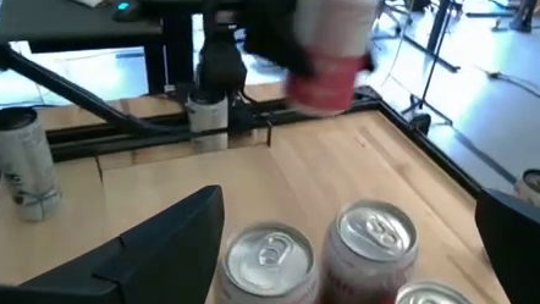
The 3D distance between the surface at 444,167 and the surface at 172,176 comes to fifty-two centimetres.
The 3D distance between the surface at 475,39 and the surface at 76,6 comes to three hundred eighty-five centimetres.
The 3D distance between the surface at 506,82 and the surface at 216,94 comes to three hundred seventeen centimetres.
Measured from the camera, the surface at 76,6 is one hundred eleven centimetres away.
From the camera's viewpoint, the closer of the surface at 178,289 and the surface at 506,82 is the surface at 178,289.
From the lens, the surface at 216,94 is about seventy-one centimetres away.
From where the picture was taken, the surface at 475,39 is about three hundred eighty centimetres away.
